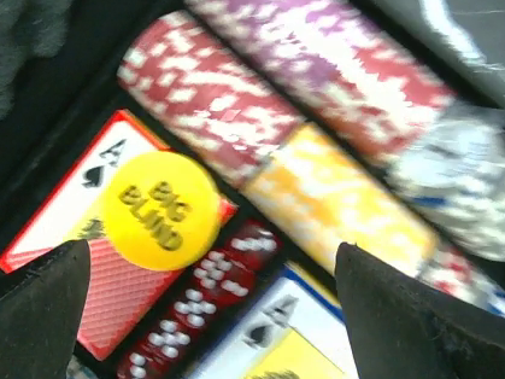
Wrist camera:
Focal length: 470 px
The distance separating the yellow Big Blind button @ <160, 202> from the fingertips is 5.6 centimetres.
